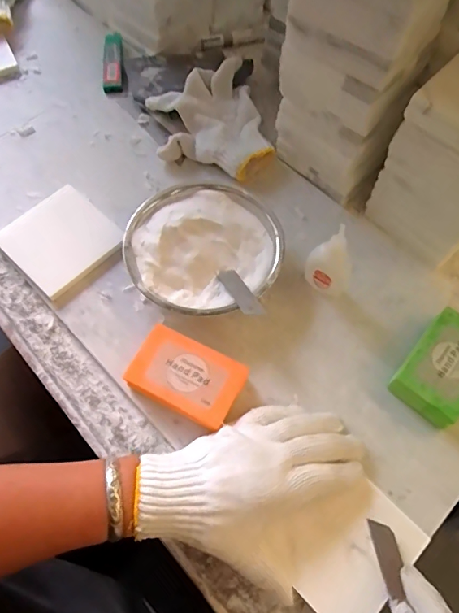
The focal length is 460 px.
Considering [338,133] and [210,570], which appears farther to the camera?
[338,133]

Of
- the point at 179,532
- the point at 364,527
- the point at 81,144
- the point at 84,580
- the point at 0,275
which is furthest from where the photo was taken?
the point at 81,144

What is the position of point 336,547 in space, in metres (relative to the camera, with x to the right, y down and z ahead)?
(0.084, 0.189, 0.358)

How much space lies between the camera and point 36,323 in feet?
1.497

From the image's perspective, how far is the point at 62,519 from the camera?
0.310 metres

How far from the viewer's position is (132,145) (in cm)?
55.1

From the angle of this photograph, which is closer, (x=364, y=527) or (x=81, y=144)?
(x=364, y=527)

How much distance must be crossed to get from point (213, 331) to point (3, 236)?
0.248m

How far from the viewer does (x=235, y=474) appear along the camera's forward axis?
33.4 cm

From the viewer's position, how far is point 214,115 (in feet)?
1.777

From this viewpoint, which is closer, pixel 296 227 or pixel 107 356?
pixel 107 356

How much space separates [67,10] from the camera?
668 mm

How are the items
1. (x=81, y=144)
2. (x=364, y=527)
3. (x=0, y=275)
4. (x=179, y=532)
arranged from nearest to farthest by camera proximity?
(x=179, y=532), (x=364, y=527), (x=0, y=275), (x=81, y=144)

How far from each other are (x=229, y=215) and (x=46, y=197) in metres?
0.210

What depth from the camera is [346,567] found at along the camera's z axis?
351 millimetres

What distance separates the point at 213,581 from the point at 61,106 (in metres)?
0.563

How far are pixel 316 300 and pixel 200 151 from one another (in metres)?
0.220

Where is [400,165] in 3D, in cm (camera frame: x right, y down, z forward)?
(16.2, -13.4, 43.6)

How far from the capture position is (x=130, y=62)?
606 millimetres

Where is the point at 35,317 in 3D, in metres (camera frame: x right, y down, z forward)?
(-0.195, 0.011, 0.458)

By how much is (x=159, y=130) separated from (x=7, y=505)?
1.459 ft

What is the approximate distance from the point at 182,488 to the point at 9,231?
0.330 m

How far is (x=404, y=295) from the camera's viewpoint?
46.9cm
